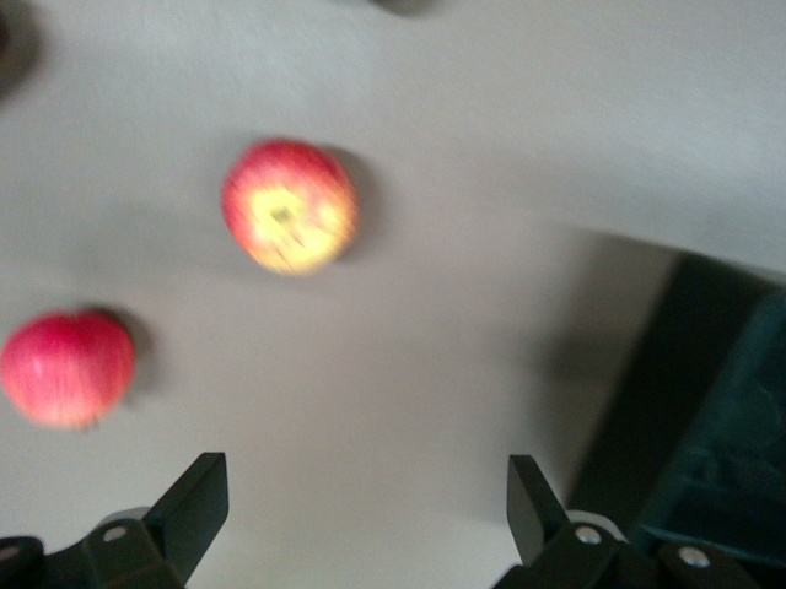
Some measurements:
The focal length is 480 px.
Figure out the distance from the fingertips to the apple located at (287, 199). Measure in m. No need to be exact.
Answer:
The straight-line distance between the gripper tips and the apple located at (287, 199) is 0.15 metres.
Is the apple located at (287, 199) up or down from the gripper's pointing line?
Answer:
For pointing at the apple located at (287, 199), the required vertical shift in the gripper's own frame is up.
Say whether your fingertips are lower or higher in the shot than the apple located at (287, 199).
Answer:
In the shot, the fingertips appear lower than the apple located at (287, 199).
